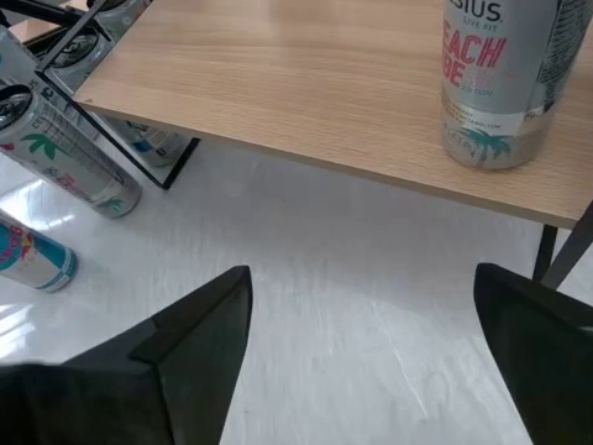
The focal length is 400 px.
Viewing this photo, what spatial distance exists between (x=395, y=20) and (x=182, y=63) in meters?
0.178

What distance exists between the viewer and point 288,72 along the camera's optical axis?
30.2 centimetres

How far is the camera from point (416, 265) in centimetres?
35.8

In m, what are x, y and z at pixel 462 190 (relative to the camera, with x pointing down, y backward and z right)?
(-0.018, -0.216, 0.093)

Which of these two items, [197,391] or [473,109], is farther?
[473,109]

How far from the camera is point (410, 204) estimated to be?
389 mm

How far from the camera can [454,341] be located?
319 mm

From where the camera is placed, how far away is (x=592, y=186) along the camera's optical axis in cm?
19.5

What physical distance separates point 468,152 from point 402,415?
0.693ft

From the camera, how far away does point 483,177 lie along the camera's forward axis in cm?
21.6

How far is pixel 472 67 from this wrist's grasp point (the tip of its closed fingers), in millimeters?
117

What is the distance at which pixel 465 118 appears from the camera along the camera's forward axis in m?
0.194

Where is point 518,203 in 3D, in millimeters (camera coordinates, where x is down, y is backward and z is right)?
(-10, -203, 117)

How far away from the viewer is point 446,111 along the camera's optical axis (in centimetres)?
20.8

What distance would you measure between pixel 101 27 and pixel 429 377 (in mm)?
433

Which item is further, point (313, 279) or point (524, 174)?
point (313, 279)

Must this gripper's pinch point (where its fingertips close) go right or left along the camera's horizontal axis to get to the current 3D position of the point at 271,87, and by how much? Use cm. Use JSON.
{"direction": "left", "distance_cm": 3.7}

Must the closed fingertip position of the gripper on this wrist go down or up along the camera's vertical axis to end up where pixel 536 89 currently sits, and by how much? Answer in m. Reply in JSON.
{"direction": "up", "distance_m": 0.076}

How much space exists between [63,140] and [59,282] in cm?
15.9

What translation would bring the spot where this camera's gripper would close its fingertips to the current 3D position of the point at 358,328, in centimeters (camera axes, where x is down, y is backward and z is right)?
(7.4, -23.8, 3.6)

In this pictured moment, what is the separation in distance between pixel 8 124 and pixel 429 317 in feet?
1.284

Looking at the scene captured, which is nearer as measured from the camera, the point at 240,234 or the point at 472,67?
the point at 472,67

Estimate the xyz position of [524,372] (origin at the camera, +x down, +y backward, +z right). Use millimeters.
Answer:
(32, -82, 49)

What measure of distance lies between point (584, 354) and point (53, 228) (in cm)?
56.1

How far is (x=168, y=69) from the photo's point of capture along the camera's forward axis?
34.3cm

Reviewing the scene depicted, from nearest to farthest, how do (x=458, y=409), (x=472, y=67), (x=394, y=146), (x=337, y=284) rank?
(x=472, y=67)
(x=394, y=146)
(x=458, y=409)
(x=337, y=284)

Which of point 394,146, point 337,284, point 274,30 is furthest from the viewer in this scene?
point 337,284
